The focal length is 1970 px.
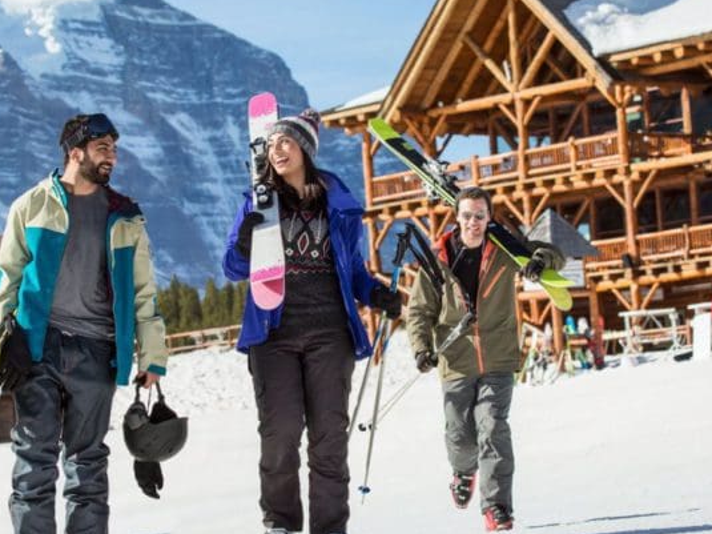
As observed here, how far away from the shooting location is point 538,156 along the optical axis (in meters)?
41.8

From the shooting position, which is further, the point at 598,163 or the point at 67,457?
the point at 598,163

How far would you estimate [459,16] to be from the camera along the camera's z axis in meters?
42.5

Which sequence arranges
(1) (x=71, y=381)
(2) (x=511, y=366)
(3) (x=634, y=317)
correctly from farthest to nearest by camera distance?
(3) (x=634, y=317) → (2) (x=511, y=366) → (1) (x=71, y=381)

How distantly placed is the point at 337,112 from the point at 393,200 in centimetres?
239

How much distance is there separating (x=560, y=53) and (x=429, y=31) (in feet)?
9.82

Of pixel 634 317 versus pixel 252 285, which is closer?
pixel 252 285

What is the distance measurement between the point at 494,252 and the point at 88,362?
9.19 feet

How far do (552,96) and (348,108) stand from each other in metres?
4.97

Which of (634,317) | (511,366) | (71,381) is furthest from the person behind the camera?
(634,317)

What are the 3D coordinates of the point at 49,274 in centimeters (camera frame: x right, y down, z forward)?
(-124, 3, 795)

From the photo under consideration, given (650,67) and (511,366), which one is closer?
(511,366)

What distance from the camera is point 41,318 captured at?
7.88 metres

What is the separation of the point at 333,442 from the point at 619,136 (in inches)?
1259

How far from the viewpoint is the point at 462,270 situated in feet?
33.4

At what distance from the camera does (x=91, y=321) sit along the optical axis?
8095 mm

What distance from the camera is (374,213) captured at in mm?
40702

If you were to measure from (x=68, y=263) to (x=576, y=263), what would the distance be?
25281 millimetres

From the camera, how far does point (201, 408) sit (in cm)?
4215

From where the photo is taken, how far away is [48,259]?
7.96m

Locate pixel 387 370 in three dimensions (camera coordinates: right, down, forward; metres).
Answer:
(0.65, 2.13, 40.53)

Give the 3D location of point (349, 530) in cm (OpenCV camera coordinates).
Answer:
(-4, 150, 1130)

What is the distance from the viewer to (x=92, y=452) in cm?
811
